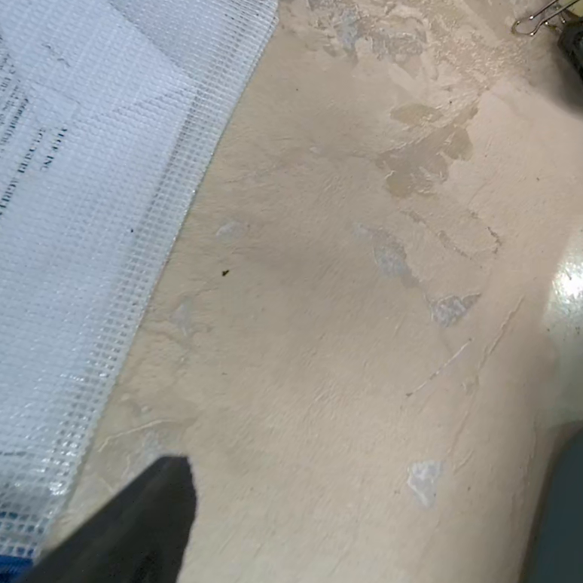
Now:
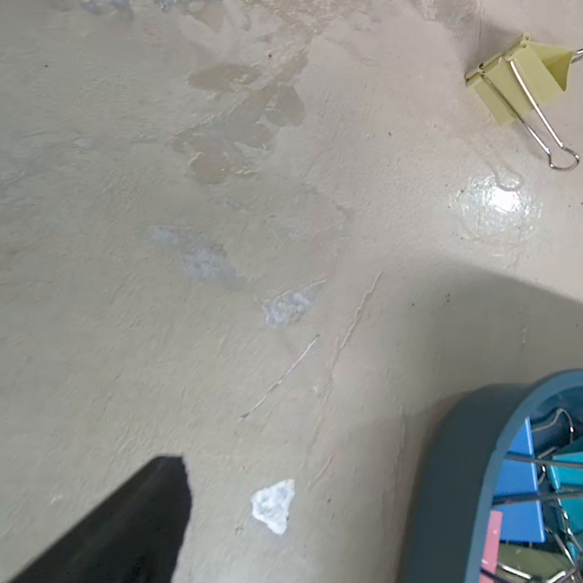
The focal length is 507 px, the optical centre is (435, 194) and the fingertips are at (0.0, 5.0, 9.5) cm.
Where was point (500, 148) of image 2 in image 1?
out of view
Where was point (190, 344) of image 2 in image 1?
[374, 324]
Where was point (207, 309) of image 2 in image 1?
[388, 298]
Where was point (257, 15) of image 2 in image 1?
[443, 69]
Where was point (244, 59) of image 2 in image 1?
[431, 102]
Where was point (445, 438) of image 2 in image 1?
[573, 456]
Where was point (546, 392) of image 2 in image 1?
out of view
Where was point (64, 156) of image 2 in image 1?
[302, 158]
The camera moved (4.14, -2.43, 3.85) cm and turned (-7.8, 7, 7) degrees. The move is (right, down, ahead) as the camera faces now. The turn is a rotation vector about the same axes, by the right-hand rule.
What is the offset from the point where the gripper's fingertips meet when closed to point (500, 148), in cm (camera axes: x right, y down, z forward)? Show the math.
Same point in image 1: out of view, so can't triangulate
Depth ≈ 27.7 cm
Right of the camera ≈ 3.6 cm
Down from the camera ≈ -2.3 cm
Offset = (right, down, depth) - fingertips = (3.6, -2.3, 27.7) - (0.0, 5.0, 9.5) = (3.6, -7.3, 18.2) cm
If I closed now, would that point be between the fingertips? no
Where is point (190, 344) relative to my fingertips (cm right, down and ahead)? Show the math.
Same point in image 1: (374, 324)
Lens distortion: small
Without the rotation = (374, 324) rotated by (7.8, -7, -7) degrees = (325, 265)
Disparity in x = 325 - 190 = 135 px
Pixels from centre = 325 - 435 = -110 px
Depth = (focal length × move right - pixels from centre × move ahead) / disparity = (507 × 4.14 - (-110) × 3.85) / 135 = (2098.98 - (-423.5)) / 135 = 2522.48 / 135 = 18.7 cm
Right of the camera ≈ -9.0 cm
Down from the camera ≈ 5.2 cm
Offset = (right, down, depth) - fingertips = (-9.0, 5.2, 18.7) - (0.0, 5.0, 9.5) = (-9.0, 0.2, 9.2) cm
If I closed now, would that point be between the fingertips? no
